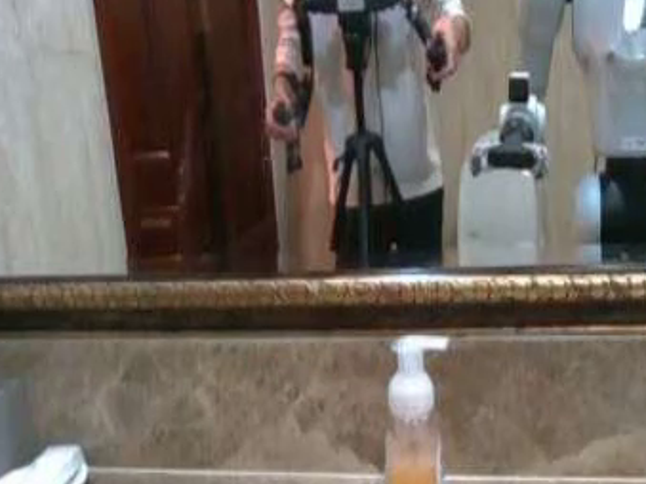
Query: From this vantage point, how far off is pixel (x=383, y=157)? Report lengths in m. Number only.
Result: 1.67
Query: Estimate the distance from the camera to the soap bottle located at (x=416, y=465). Report lengths in m. Number only.
Result: 0.52
Query: What's the distance between pixel (x=254, y=239) and the soap bottle located at (x=416, y=465)? Report lengths in m. Number only.
Result: 1.63
Query: Where along the depth axis is pixel (x=96, y=437), counting from the camera? Report lengths in m. Number only.
Result: 0.76
Query: Please verify whether the lens is less than 0.9 metres from pixel (x=303, y=80).
Result: No
